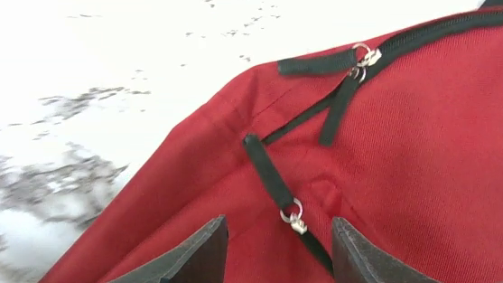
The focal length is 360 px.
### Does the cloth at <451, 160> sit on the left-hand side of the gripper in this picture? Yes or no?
no

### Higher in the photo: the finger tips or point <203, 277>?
the finger tips

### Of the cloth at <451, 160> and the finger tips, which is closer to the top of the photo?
the cloth at <451, 160>

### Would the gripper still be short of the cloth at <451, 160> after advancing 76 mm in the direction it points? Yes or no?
no

